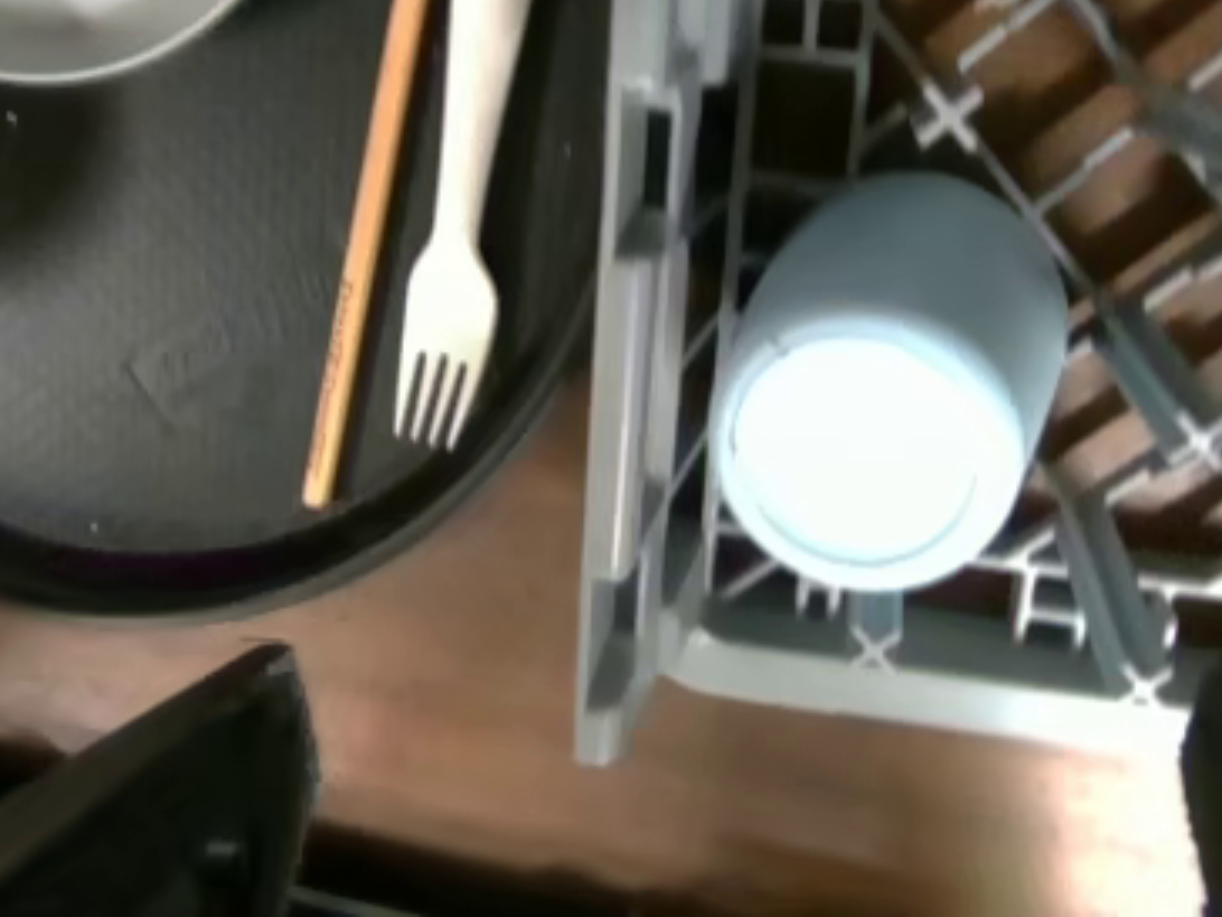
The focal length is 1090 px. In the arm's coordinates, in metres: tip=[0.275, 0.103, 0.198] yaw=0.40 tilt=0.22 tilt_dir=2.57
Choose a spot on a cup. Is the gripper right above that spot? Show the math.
Cup: at (901, 334)
Going straight down, the gripper lands at: (805, 373)
Gap right in the image ≈ 0.016 m
Gap up in the image ≈ 0.007 m
Image right, in the arm's axes = (cos(yaw), sin(yaw)) = (cos(0.40), sin(0.40)) = (0.921, 0.389)
Image up, in the arm's axes = (-sin(yaw), cos(yaw)) = (-0.389, 0.921)
Move = gap right · image right + gap up · image up = 0.016 · (0.921, 0.389) + 0.007 · (-0.389, 0.921) = (0.012, 0.013) m
Target = tip + move = (0.275, 0.103) + (0.012, 0.013) = (0.287, 0.116) m
Length of the move = √(0.012² + 0.013²) = 0.018 m
Lined up (within 0.02 m)? 0.018 < 0.02, so yes
